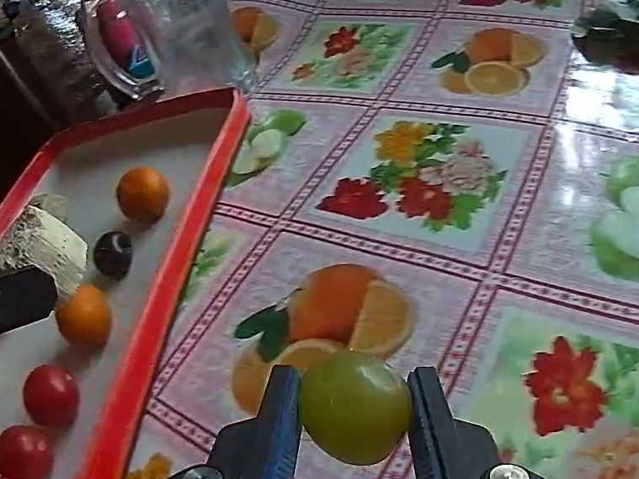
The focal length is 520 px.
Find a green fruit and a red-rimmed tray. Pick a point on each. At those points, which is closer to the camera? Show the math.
Green fruit: pixel (352, 399), depth ≈ 10.5 cm
Red-rimmed tray: pixel (185, 138), depth ≈ 37.6 cm
Compare the depths: 10.5 < 37.6
Closer to the camera: green fruit
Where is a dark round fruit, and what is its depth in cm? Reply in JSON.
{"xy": [50, 391], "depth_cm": 21.0}
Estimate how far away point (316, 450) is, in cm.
19.1
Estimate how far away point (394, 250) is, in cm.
25.3
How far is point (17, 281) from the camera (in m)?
0.14
